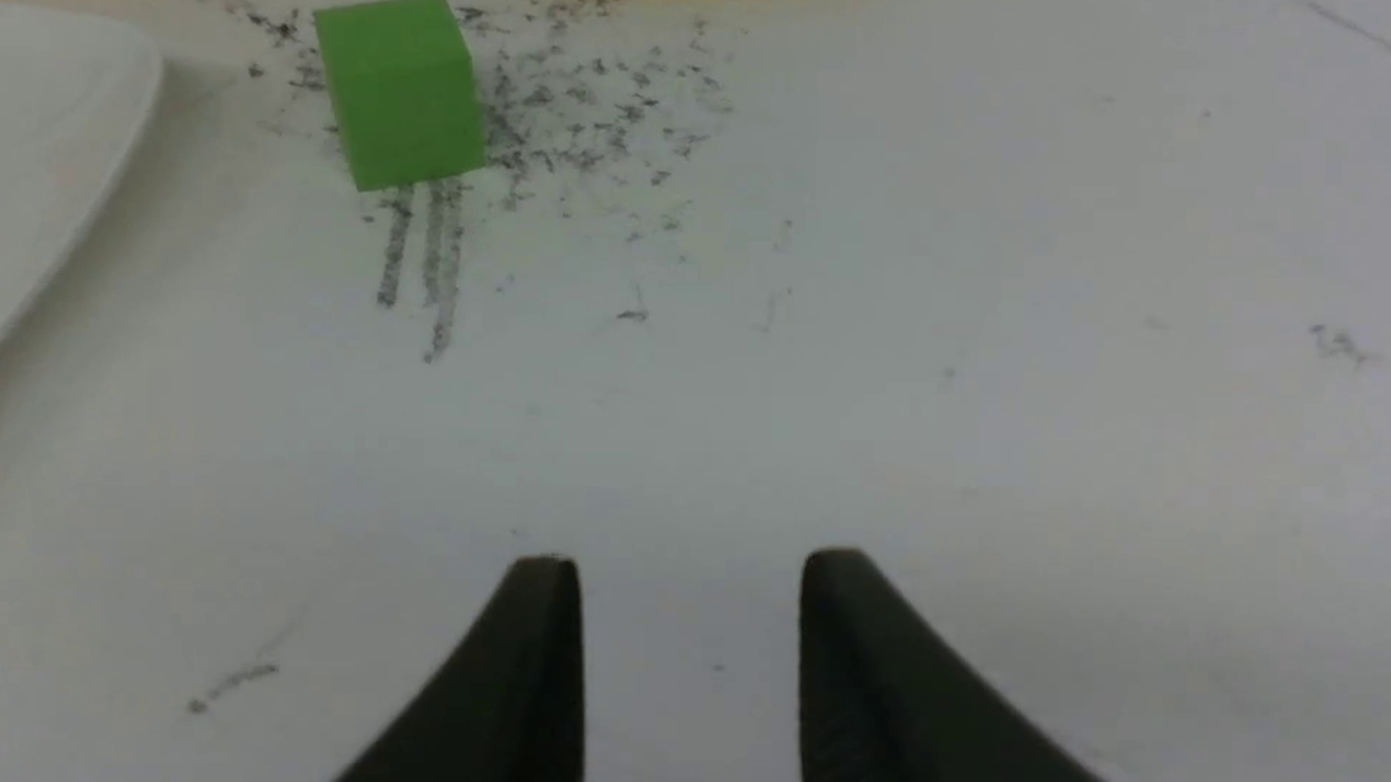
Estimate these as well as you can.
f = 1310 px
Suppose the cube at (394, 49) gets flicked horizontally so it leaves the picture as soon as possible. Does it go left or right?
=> left
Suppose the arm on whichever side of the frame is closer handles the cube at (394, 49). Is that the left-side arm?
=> yes
